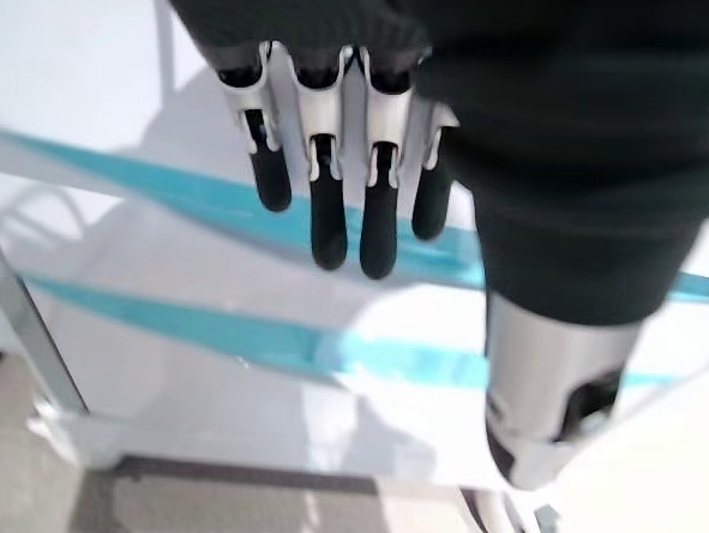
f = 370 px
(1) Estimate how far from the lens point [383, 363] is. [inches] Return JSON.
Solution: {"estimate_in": 9.1}
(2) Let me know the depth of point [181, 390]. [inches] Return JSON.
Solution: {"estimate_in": 10.4}
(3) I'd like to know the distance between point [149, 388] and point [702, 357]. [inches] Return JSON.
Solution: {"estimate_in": 14.3}
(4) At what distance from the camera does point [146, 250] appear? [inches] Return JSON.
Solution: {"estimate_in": 7.3}
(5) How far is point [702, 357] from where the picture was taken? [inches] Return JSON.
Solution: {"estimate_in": 8.8}
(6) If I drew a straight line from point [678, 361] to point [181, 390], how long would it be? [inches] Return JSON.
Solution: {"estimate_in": 13.0}
